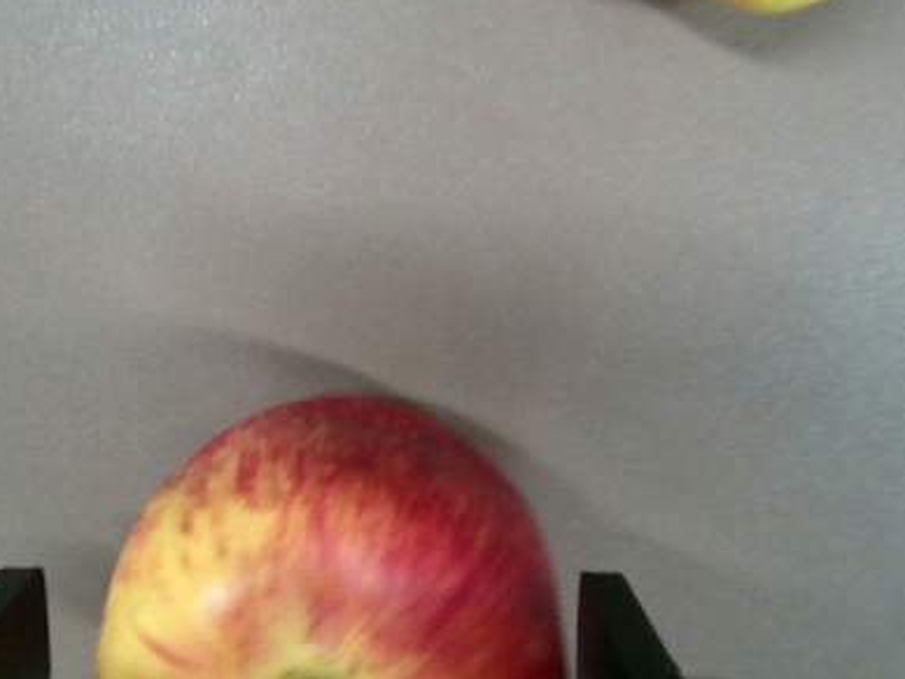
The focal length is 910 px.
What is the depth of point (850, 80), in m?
0.16
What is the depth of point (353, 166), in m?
0.17
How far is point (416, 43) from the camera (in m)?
0.17
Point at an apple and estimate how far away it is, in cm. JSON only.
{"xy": [332, 642], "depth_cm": 11.4}
